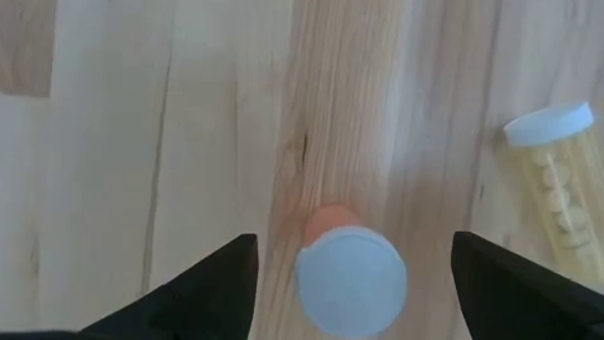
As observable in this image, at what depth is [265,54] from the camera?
153 mm

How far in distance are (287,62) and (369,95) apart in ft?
0.109

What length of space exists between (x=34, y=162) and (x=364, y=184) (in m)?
0.126

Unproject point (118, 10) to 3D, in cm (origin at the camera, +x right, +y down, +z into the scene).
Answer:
(-6.8, -5.9, 15.2)

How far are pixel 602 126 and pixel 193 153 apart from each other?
0.519 ft

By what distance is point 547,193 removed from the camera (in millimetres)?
155

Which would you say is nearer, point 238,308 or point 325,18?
point 238,308

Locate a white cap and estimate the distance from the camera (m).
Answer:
(350, 279), 0.094 m

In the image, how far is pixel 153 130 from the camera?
0.154 m

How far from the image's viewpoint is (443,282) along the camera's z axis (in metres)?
0.158

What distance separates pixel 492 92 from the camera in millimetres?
154

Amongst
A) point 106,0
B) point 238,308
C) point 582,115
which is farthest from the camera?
point 106,0

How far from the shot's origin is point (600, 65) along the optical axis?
15.4 centimetres

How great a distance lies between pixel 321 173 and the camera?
0.511ft

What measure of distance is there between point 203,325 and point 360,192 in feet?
0.303

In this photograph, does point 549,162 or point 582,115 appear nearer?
point 582,115

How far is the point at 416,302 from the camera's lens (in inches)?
6.24

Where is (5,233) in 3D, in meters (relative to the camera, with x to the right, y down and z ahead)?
(-0.114, 0.025, 0.156)
